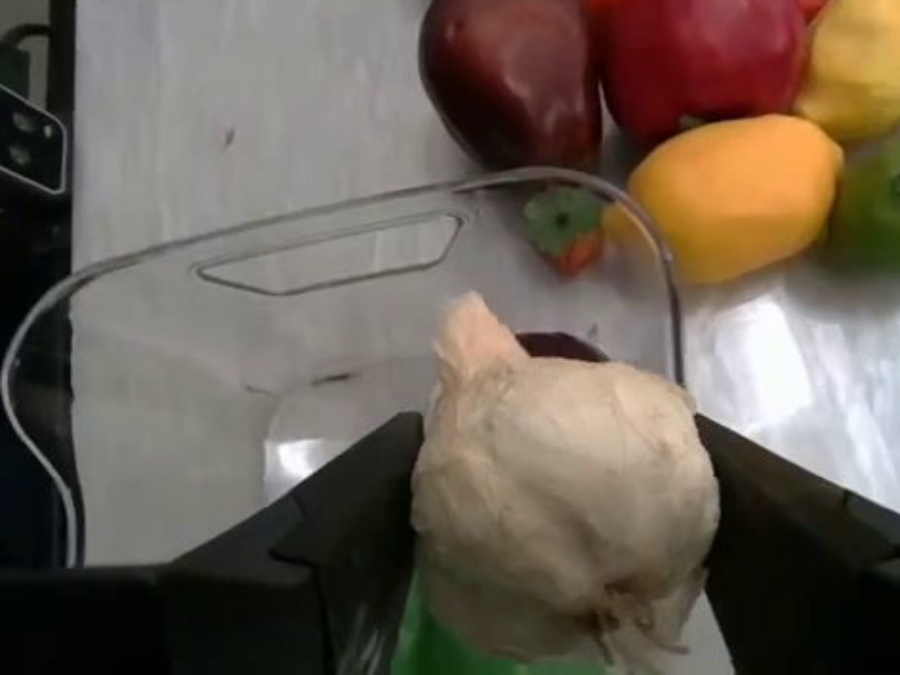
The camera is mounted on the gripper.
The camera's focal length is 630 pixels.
### Would sliding the red pepper at column 704, row 48 rightward in the image start closing the horizontal gap to the yellow pepper at column 891, row 35?
Yes

### Which way must the camera pan, left or right, for the yellow pepper at column 891, row 35 to leave the frame without ever passing the middle?
Left

